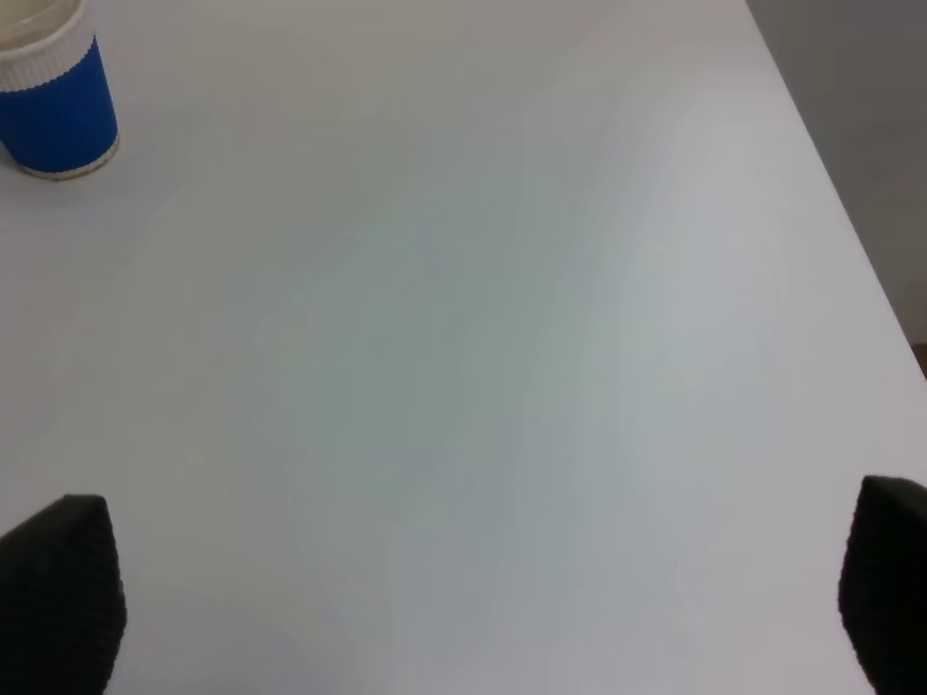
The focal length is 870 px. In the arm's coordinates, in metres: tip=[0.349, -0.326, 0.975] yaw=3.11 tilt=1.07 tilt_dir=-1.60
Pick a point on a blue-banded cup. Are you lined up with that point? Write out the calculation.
Blue-banded cup: pixel (51, 94)
Spot straight below the gripper: below the picture
Error right in the picture ≈ -0.198 m
Error up in the picture ≈ 0.307 m
Picture right, in the arm's axes = (cos(yaw), sin(yaw)) = (cos(3.11), sin(3.11)) = (-1.000, 0.032)
Picture up, in the arm's axes = (-sin(yaw), cos(yaw)) = (-0.032, -1.000)
Move = error right × picture right + error up × picture up = -0.198 × (-1.000, 0.032) + 0.307 × (-0.032, -1.000) = (0.188, -0.313) m
Goal = tip + move = (0.349, -0.326) + (0.188, -0.313) = (0.537, -0.639) m
Length of the move = √(0.188² + (-0.313)²) = 0.365 m
Lined up (within 0.02 m)? 0.365 ≥ 0.02, so no
